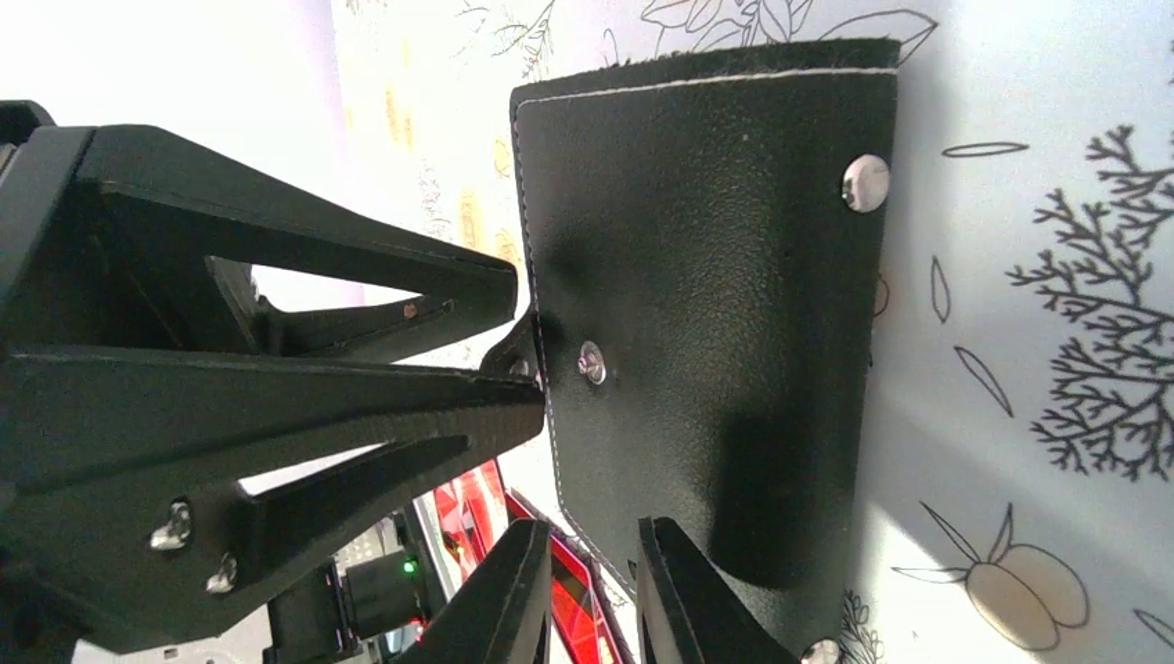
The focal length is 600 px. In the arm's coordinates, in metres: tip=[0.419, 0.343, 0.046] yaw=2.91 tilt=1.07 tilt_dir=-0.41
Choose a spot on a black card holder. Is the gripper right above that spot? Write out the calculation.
Black card holder: at (702, 249)
Spot straight below the gripper: (690, 517)
Error right in the image ≈ 0.005 m
Error up in the image ≈ 0.047 m
Image right, in the arm's axes = (cos(yaw), sin(yaw)) = (cos(2.91), sin(2.91)) = (-0.973, 0.230)
Image up, in the arm's axes = (-sin(yaw), cos(yaw)) = (-0.230, -0.973)
Move = error right × image right + error up × image up = 0.005 × (-0.973, 0.230) + 0.047 × (-0.230, -0.973) = (-0.016, -0.045) m
New position = tip + move = (0.419, 0.343) + (-0.016, -0.045) = (0.403, 0.298) m
Distance to move = √((-0.016)² + (-0.045)²) = 0.048 m
Lined up (within 0.02 m)? 0.048 ≥ 0.02, so no
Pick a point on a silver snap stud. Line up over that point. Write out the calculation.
Silver snap stud: at (865, 176)
Spot straight below the gripper: (690, 517)
Error right in the image ≈ 0.024 m
Error up in the image ≈ 0.057 m
Image right, in the arm's axes = (cos(yaw), sin(yaw)) = (cos(2.91), sin(2.91)) = (-0.973, 0.230)
Image up, in the arm's axes = (-sin(yaw), cos(yaw)) = (-0.230, -0.973)
Move = error right × image right + error up × image up = 0.024 × (-0.973, 0.230) + 0.057 × (-0.230, -0.973) = (-0.036, -0.050) m
New position = tip + move = (0.419, 0.343) + (-0.036, -0.050) = (0.383, 0.293) m
Distance to move = √((-0.036)² + (-0.050)²) = 0.062 m
Lined up already (within 0.02 m)? 0.062 ≥ 0.02, so no
